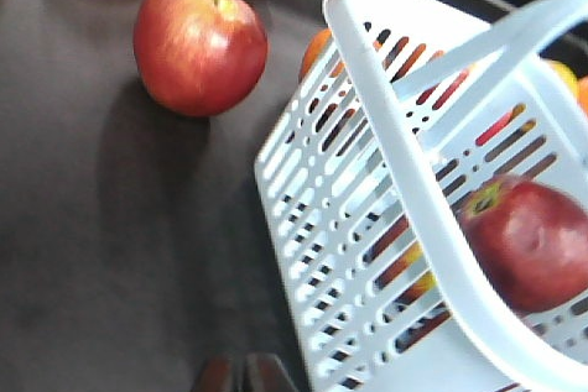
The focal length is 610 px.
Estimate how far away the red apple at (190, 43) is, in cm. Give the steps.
Real span ≈ 9.4 cm
Edges: (138, 15), (257, 81)
Span in pixels = √((257 - 138)² + (81 - 15)²) = 136 px
Distance = focal length × real span / span in pixels = 610 × 9.4 / 136 = 42.2 cm
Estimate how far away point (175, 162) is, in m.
0.421
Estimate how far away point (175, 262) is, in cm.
36.8
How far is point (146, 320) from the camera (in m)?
0.333
